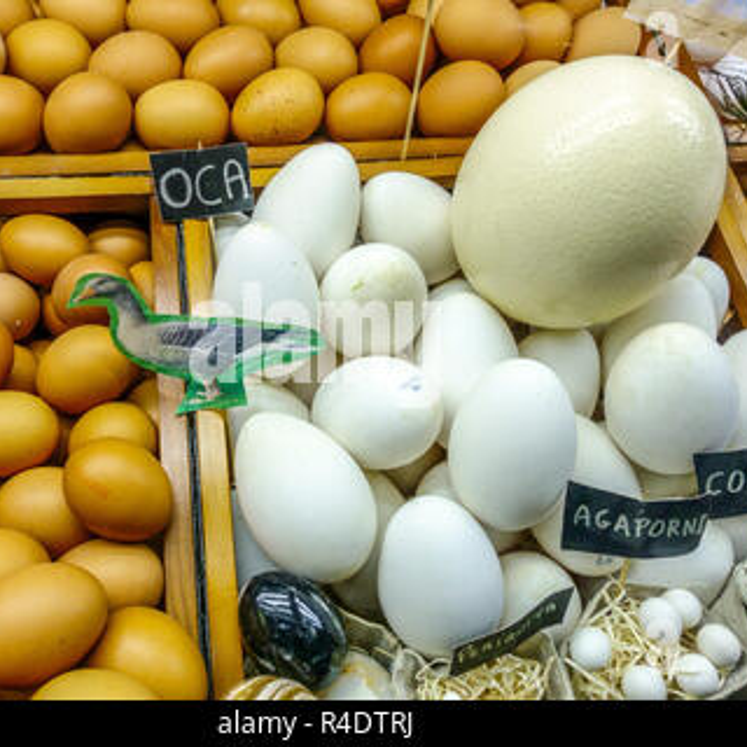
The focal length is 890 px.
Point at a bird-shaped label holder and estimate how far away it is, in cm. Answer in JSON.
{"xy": [194, 344], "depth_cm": 45.5}
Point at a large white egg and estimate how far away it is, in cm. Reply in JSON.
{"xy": [589, 192], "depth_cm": 40.7}
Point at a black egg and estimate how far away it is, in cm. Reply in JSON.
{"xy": [292, 629], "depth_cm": 38.8}
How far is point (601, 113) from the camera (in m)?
0.409
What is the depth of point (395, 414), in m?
0.413
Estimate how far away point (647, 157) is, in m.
0.400
